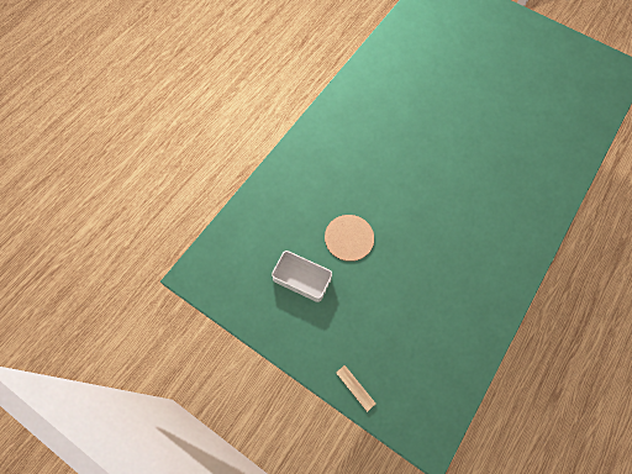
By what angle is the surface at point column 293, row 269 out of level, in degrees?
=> 0
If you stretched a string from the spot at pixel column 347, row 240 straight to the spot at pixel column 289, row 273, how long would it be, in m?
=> 0.134
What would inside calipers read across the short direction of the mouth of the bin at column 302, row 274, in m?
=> 0.056
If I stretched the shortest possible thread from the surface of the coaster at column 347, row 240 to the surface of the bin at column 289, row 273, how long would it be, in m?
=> 0.039
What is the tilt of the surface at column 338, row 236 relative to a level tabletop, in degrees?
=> 0
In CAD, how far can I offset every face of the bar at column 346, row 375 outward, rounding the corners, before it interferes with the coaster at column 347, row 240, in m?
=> 0.200
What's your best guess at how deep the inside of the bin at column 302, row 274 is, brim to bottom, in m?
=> 0.027
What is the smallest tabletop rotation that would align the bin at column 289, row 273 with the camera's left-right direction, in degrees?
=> 25
